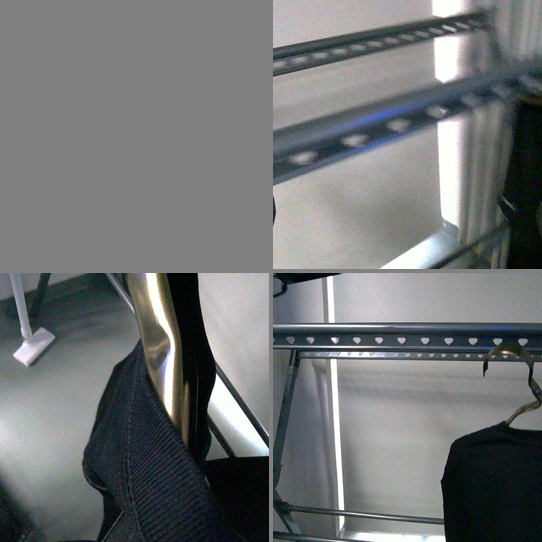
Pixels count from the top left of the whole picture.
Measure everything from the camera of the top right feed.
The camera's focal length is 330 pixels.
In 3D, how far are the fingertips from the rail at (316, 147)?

23.1 centimetres.

